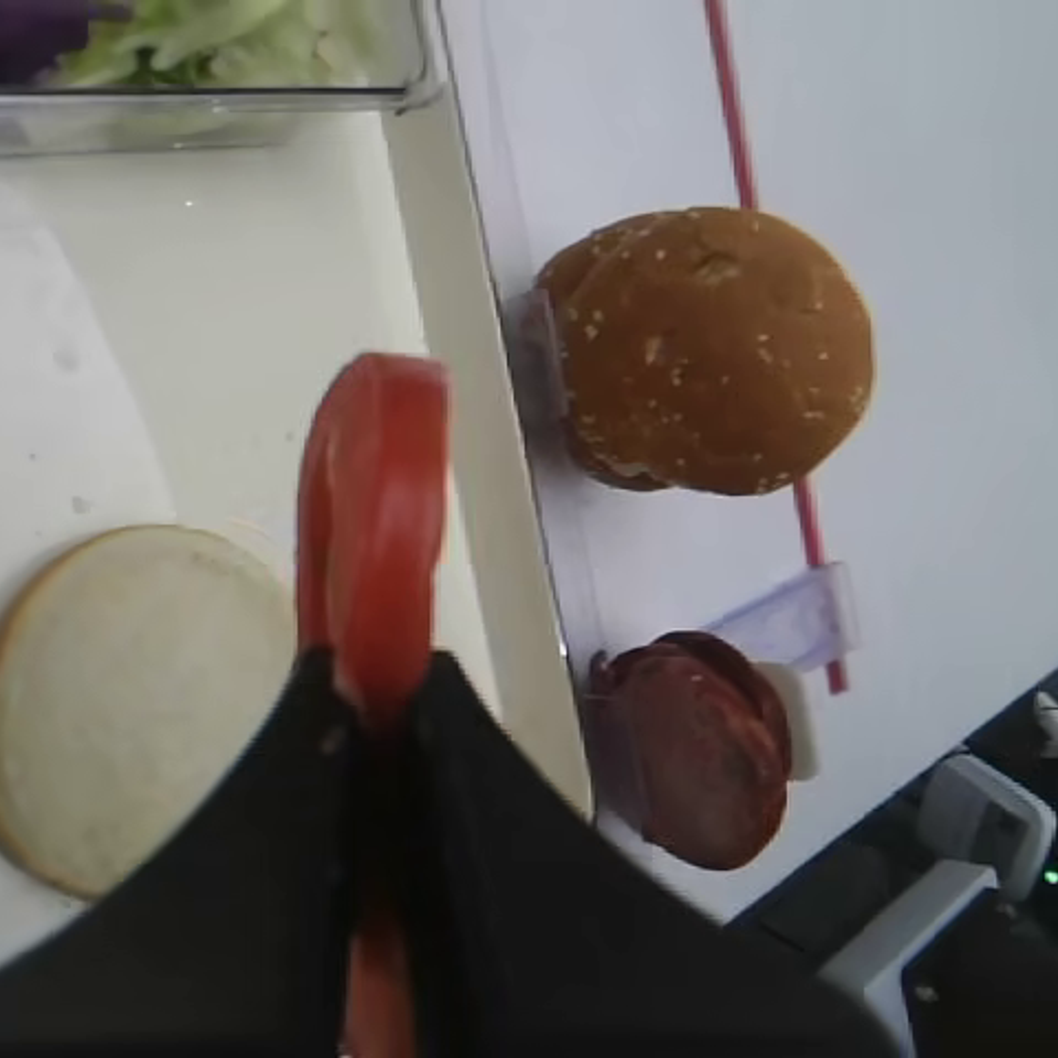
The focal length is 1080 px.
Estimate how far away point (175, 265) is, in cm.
28.4
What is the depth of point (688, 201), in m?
0.423
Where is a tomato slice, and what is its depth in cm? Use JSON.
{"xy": [378, 446], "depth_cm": 10.7}
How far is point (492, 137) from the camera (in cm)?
32.1
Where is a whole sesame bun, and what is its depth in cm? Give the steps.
Pixel: (715, 329)
Edge pixels: (685, 209), (742, 494)
Size in the image = sqrt((742 - 685)**2 + (494 - 209)**2) = 291 px
Physical size ~ 8.3 cm
Depth = focal length * physical size / size in the image = 1080 * 8.3 / 291 = 30.8 cm
